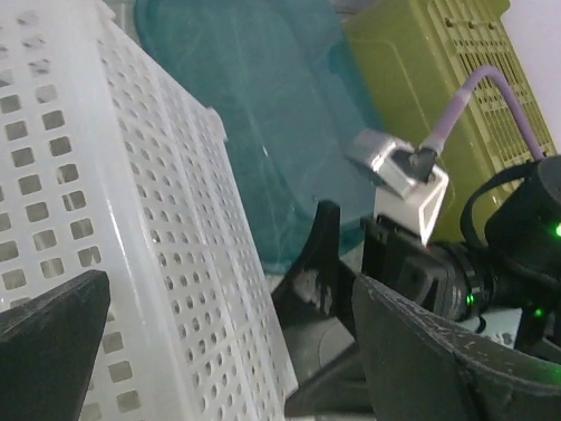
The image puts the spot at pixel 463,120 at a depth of 52.8 centimeters.
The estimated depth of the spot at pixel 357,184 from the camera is 60.0 centimeters.
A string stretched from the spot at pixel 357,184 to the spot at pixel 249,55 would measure 21.8 centimeters.
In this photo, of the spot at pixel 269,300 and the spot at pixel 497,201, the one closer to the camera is the spot at pixel 269,300.
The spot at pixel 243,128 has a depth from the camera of 50.8 centimeters.
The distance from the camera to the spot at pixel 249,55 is 54.9 centimeters.
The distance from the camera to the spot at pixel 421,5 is 54.7 centimeters.
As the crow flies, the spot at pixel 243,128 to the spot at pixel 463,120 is 25.6 centimeters.
